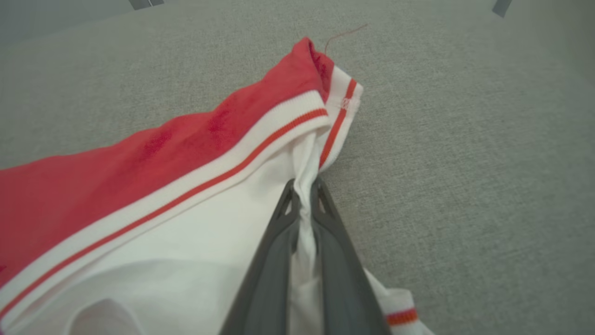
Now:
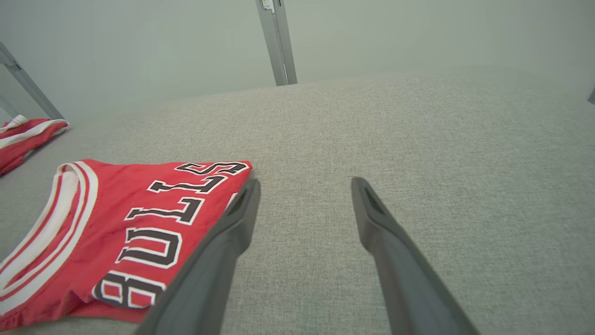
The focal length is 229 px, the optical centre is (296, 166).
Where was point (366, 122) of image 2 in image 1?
[194, 62]
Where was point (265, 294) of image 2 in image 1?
out of view
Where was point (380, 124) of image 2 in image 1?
[212, 65]
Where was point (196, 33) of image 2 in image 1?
out of view
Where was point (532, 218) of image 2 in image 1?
[395, 195]
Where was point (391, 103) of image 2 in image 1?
[239, 28]
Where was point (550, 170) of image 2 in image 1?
[429, 111]
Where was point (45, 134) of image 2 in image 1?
out of view
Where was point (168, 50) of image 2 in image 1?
out of view
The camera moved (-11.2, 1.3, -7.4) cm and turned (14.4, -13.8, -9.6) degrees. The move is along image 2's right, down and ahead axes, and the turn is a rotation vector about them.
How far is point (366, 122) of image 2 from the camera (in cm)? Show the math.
In image 1: (194, 62)
Lens distortion: small
Without the rotation = (194, 62) rotated by (-14.4, 13.8, 9.6) degrees = (271, 121)
Parallax in x = 271 - 366 = -95 px
Pixels from centre = 271 - 296 = -25 px
Depth = (focal length * move right - pixels from centre * move ahead) / parallax = (229 * (-11.2) - (-25) * (-7.4)) / (-95) = (-2564.8 - 185) / (-95) = -2749.8 / (-95) = 28.9 cm
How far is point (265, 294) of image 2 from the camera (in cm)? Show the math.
In image 1: out of view, so can't triangulate
Estimated depth ≈ 16.5 cm
